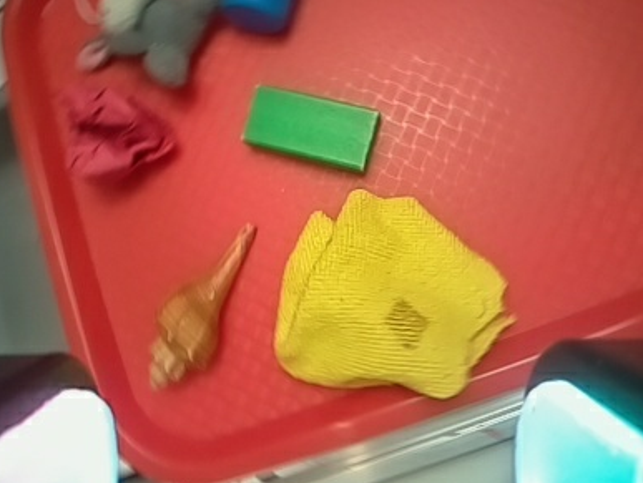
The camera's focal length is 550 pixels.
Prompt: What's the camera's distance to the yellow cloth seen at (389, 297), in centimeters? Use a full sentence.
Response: The depth of the yellow cloth seen at (389, 297) is 28.5 centimeters.

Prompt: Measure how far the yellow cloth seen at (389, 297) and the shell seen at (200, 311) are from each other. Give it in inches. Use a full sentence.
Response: The straight-line distance between the yellow cloth seen at (389, 297) and the shell seen at (200, 311) is 4.2 inches.

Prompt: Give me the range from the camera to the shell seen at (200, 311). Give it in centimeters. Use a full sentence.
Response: The distance between the lens and the shell seen at (200, 311) is 30.9 centimeters.

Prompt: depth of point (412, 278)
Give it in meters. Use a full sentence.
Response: In camera coordinates, point (412, 278) has a depth of 0.286 meters.

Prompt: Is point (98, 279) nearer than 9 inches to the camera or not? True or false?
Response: False

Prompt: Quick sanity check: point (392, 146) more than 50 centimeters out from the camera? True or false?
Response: False

